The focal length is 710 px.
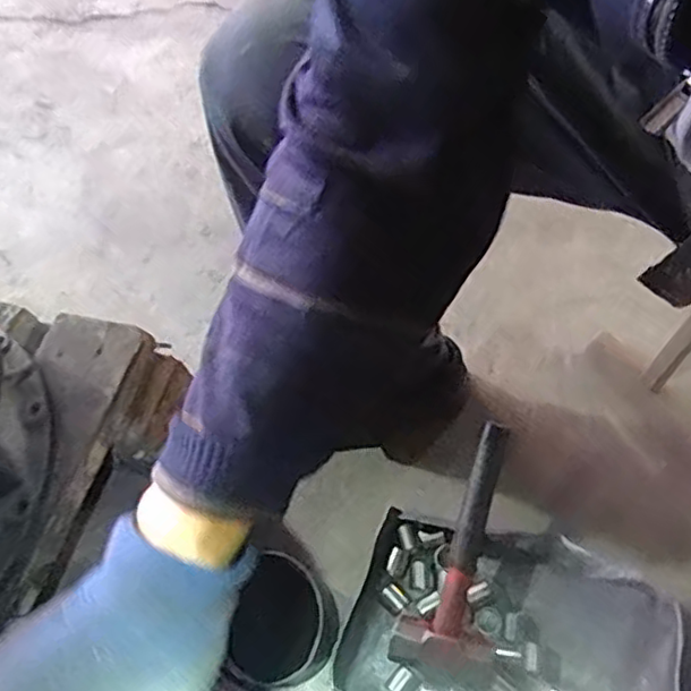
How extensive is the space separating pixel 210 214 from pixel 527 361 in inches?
19.73

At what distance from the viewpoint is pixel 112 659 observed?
0.301 metres

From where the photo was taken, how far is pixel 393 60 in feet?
0.956

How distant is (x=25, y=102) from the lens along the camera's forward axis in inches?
48.31

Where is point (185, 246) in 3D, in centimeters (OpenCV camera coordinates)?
(-22.4, -13.9, 103.7)

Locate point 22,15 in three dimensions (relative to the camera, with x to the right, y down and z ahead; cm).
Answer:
(-56.1, -57.7, 131.6)

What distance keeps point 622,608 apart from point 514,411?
25.0cm

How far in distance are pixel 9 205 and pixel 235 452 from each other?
0.972 meters

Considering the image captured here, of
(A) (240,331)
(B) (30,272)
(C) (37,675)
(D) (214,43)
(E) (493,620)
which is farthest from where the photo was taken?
(B) (30,272)

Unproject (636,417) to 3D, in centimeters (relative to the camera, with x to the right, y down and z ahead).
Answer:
(33.0, 8.2, 78.2)

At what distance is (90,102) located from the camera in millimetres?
1202

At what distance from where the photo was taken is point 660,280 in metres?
0.373

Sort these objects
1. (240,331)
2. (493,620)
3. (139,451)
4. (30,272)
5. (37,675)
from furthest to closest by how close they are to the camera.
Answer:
(30,272) > (139,451) > (493,620) > (240,331) > (37,675)

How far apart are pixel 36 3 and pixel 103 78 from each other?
0.243 m

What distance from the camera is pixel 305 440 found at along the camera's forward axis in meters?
0.346

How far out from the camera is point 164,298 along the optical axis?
0.996 m

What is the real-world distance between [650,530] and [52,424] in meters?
0.612

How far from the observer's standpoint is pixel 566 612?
689 millimetres

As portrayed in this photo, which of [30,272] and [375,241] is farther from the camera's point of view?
[30,272]

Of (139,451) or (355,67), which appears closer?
(355,67)

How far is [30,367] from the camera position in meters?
0.758

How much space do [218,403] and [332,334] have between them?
0.062 metres

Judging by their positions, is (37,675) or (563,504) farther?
(563,504)
